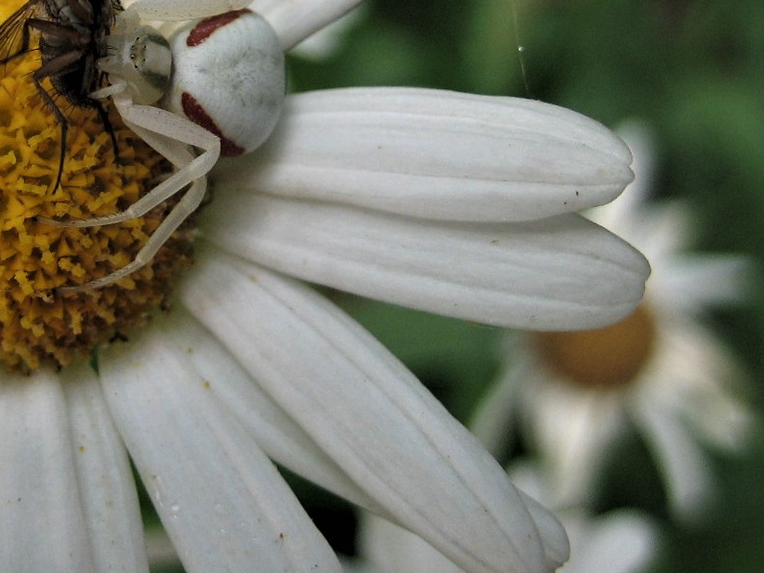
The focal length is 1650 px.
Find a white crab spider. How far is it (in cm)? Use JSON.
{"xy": [192, 80], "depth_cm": 6.6}
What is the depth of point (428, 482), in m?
0.063
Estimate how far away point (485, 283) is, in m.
0.065
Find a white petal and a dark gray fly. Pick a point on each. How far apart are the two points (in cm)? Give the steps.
White petal: pixel (441, 260), depth ≈ 6.5 cm
Dark gray fly: pixel (57, 34), depth ≈ 6.4 cm
Difference across the image ≈ 1.8 cm
Depth difference = 6.5 − 6.4 = 0.1 cm
Total distance = √(difference across the image² + depth difference²) = √(1.8² + 0.1²) = 1.8 cm
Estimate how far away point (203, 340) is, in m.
0.069
